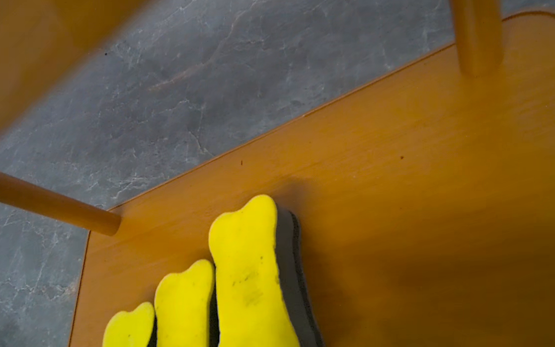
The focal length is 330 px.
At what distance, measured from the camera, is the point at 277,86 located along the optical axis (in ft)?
0.703

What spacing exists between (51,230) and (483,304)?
1.113 ft

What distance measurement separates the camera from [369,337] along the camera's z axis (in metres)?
0.122

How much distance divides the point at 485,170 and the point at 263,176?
10.0 cm

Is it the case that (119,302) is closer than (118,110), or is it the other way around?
(119,302)

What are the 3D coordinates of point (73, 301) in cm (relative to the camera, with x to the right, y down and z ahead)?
(-15.5, 9.0, 24.2)

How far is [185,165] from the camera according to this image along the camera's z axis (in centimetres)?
23.4

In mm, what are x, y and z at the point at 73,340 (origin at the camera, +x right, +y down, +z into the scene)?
(-135, 103, 210)

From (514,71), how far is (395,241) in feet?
0.252

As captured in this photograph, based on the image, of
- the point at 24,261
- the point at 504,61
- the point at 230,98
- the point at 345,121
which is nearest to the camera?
the point at 504,61

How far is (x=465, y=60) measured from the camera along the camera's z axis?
13.9 cm

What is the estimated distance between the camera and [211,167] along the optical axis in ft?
0.675

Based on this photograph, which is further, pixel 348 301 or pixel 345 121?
pixel 345 121

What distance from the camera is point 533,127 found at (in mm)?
124

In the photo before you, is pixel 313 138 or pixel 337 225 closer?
pixel 337 225

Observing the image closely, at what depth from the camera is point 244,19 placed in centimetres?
26.4

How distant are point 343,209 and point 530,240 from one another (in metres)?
0.066

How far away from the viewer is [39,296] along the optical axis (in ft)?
0.885

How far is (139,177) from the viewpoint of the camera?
25.7cm

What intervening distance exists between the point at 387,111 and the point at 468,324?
8.8 cm

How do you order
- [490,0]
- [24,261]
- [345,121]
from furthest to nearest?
1. [24,261]
2. [345,121]
3. [490,0]

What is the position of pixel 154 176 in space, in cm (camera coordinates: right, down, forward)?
(-9.2, 0.3, 24.8)

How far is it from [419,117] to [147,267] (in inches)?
6.70
